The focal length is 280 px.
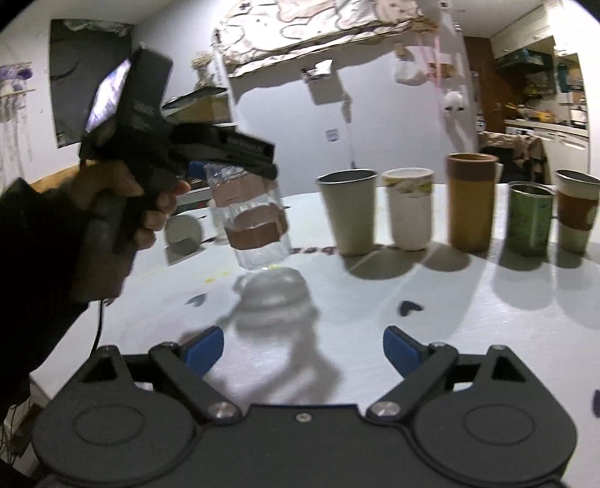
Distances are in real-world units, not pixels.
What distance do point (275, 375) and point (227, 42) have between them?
144.2 centimetres

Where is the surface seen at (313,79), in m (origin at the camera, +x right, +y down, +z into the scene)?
(0.030, -0.802, 1.049)

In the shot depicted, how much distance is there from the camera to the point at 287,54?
1.00 meters

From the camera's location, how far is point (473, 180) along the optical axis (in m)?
0.27

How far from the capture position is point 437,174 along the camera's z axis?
3.686 feet

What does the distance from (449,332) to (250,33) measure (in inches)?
56.02

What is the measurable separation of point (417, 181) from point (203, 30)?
1501mm

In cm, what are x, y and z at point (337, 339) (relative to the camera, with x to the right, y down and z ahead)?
(2.7, 6.8, 23.3)

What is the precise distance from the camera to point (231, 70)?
1.08 metres

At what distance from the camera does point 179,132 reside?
0.507ft

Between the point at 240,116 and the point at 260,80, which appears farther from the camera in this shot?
the point at 240,116

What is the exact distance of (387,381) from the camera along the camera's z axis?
182mm

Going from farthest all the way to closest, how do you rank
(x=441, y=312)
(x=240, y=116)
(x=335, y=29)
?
(x=240, y=116), (x=335, y=29), (x=441, y=312)

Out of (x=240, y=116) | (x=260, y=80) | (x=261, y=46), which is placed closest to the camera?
(x=261, y=46)

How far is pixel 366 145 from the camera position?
1.16 metres

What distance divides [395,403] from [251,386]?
0.17 m

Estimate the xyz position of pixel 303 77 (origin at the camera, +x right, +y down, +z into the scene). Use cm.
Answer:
(-1.1, -81.1, 104.6)

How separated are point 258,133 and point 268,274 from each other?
3.656 ft

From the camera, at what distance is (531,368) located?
14.8 cm

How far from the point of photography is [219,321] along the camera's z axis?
0.941ft

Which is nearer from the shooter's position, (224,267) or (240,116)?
(224,267)

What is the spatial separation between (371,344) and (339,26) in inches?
49.69
